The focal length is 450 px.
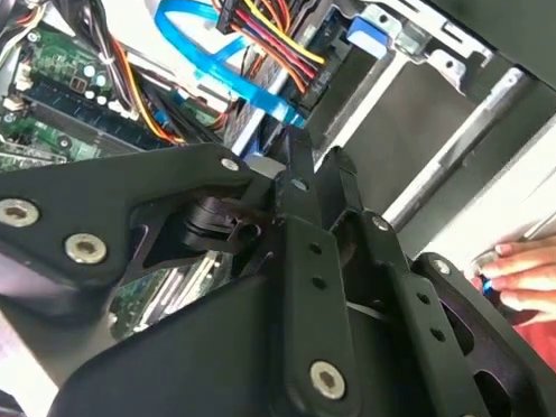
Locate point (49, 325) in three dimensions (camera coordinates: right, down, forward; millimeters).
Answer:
(-36, 18, 70)

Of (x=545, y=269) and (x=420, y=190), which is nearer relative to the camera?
(x=420, y=190)

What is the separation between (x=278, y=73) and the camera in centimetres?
20.4

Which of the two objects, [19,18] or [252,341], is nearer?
[252,341]

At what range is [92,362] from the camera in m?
0.062

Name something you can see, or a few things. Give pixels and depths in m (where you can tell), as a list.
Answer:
- light-blue flat cable (202, 58)
- silver metal drive cage (420, 31): 0.179 m

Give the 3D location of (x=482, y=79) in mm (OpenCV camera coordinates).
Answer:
(85, -54, 179)

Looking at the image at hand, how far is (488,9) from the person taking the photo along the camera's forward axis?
15.9 centimetres

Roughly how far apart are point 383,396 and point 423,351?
11mm

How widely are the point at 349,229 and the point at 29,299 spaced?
3.52 inches

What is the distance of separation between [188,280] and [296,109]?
0.929ft

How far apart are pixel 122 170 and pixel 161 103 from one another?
212 millimetres

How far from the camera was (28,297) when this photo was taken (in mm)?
69

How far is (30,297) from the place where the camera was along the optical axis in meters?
0.069

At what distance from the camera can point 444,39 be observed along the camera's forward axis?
17.1 centimetres

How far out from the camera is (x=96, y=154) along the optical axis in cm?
37.2

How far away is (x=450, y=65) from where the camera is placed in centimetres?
18.6

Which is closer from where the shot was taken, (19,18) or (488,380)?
(488,380)
